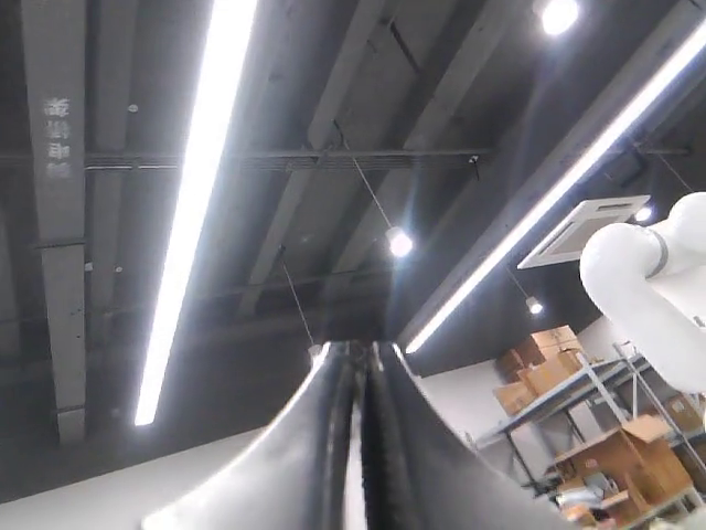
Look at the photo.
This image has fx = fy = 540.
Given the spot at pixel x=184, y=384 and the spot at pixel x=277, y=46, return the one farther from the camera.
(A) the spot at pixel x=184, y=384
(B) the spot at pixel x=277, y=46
A
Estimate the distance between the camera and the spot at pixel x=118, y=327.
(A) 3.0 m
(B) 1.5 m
A
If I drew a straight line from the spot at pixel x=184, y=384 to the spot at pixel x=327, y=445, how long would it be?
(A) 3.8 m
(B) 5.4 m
A
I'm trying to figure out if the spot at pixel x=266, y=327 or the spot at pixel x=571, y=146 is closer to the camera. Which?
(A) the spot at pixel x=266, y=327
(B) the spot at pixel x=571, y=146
B
